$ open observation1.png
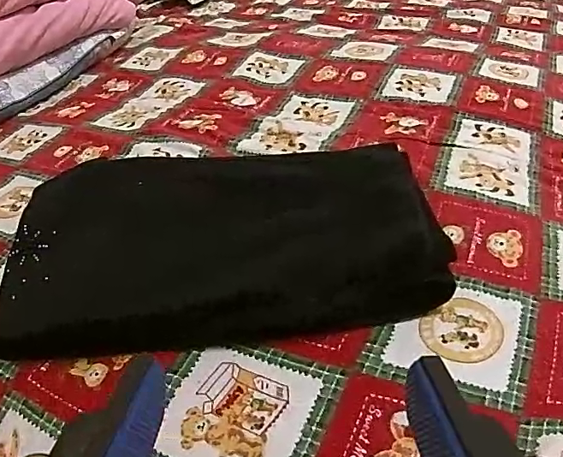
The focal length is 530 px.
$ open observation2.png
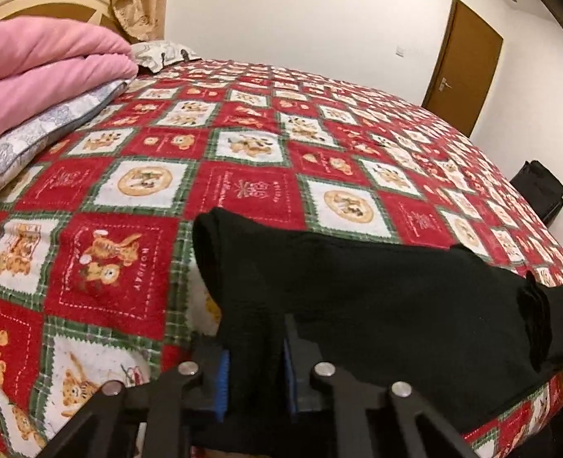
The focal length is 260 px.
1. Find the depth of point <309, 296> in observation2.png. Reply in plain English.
Looks like 137 mm.
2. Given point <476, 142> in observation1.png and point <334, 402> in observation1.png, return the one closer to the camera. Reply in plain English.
Pretty sure it's point <334, 402> in observation1.png.
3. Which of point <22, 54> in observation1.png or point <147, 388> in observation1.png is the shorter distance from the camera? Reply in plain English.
Point <147, 388> in observation1.png sits closer.
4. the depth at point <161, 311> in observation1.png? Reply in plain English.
I'd estimate 285 mm.
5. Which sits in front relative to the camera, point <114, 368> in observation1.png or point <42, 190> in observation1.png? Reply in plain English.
That would be point <114, 368> in observation1.png.
